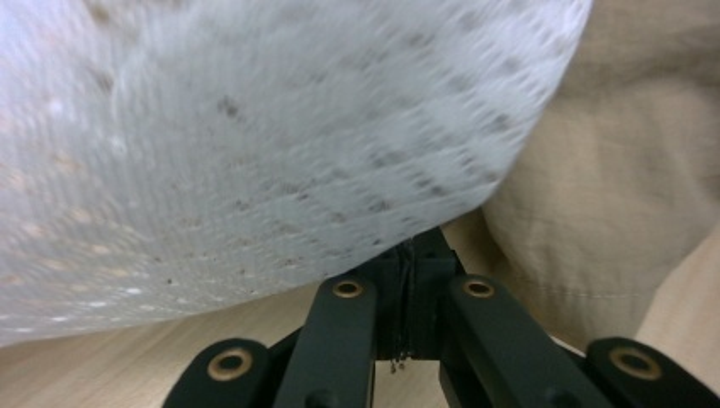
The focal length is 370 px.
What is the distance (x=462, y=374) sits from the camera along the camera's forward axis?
0.067 meters

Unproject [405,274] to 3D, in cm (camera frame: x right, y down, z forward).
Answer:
(0.9, 1.5, 7.7)

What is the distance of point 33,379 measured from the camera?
0.102 metres

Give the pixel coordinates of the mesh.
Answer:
(253, 153)

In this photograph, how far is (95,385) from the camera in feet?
0.336

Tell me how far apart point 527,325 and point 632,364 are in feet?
0.050

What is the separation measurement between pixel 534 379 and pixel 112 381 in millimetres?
111

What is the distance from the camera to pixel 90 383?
10.3 cm

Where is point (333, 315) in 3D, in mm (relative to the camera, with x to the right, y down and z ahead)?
(-5, 19, 63)

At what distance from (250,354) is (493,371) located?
3.6 cm

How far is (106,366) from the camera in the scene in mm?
99

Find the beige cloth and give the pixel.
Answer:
(595,211)

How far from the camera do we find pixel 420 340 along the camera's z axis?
80 millimetres

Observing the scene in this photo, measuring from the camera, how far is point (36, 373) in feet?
0.329

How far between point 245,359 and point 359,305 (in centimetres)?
2.1

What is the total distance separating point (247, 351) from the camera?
5.8 cm
